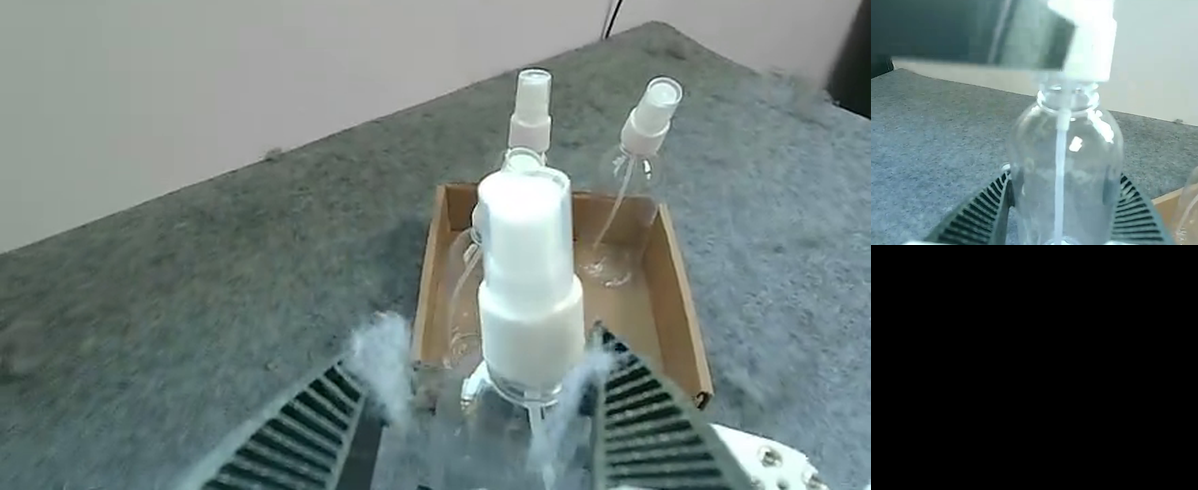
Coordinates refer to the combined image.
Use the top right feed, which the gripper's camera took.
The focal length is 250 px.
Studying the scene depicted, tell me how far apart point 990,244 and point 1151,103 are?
40.8 centimetres

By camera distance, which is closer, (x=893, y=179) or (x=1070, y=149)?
(x=1070, y=149)

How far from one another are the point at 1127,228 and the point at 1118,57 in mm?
369

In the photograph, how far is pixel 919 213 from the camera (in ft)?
0.91

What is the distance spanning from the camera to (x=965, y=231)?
101 mm

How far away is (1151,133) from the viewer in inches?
15.44

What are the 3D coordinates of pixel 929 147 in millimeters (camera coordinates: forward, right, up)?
(388, -160, -38)

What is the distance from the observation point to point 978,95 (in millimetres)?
557

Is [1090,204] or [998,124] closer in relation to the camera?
[1090,204]

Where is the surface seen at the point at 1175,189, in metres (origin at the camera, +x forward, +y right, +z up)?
(0.289, 0.167, -0.079)

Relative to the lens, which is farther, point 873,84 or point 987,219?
point 873,84

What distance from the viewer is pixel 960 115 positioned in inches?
18.83

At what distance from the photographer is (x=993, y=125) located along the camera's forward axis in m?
0.44

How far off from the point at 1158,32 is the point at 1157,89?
0.09 m

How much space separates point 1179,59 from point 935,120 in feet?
1.40

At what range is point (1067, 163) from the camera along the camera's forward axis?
11.1 centimetres

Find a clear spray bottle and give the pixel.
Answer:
(1064,146)

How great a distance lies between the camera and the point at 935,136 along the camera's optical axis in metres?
0.41
